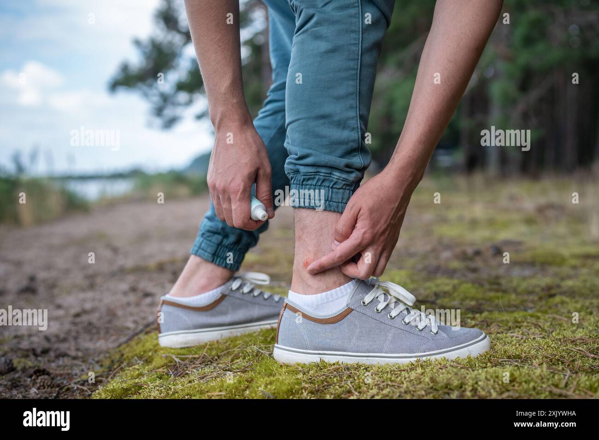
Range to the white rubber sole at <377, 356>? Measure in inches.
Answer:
It's about 32.2 in away.
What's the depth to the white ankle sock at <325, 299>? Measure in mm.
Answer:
Approximately 834 mm.
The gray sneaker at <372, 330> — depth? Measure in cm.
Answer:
82.5 cm or so.
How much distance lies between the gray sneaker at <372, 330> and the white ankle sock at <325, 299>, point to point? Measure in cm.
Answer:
My estimate is 7.5 cm.
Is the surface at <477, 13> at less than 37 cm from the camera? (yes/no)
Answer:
No
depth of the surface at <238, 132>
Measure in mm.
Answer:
Approximately 841 mm.
